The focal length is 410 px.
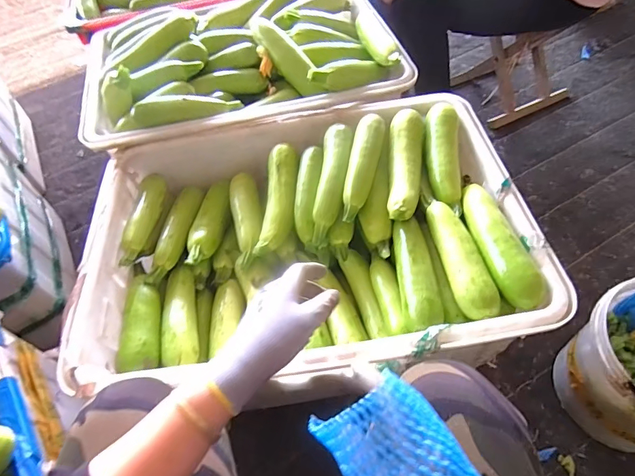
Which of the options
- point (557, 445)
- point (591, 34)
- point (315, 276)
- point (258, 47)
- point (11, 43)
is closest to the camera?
point (315, 276)

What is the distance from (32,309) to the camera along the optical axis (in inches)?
31.35

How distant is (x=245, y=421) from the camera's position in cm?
78.7

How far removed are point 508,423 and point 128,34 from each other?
1.132 m

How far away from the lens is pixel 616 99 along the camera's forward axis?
130.7 cm

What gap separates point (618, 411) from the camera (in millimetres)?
649

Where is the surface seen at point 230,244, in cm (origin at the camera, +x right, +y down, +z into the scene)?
(-17.0, 1.2, 79.7)

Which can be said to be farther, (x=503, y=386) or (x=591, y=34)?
(x=591, y=34)

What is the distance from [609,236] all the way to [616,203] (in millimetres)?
120

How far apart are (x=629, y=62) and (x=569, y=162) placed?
0.577 metres

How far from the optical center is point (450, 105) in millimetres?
776

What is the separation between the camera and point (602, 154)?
118.8 cm

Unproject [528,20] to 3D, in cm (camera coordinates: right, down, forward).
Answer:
(55.0, -56.9, 106.7)

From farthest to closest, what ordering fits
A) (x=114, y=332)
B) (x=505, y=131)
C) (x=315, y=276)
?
(x=505, y=131) > (x=114, y=332) > (x=315, y=276)

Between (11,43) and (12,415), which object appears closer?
(12,415)

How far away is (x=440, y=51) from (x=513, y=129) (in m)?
0.361

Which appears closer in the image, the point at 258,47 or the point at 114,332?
the point at 114,332

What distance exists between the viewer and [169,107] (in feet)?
2.620

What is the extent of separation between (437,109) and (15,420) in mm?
807

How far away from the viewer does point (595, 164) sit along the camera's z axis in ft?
3.799

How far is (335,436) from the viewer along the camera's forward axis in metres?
0.320

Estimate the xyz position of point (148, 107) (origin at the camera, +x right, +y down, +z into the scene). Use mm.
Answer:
(-327, -253, 793)

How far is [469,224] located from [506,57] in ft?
2.810
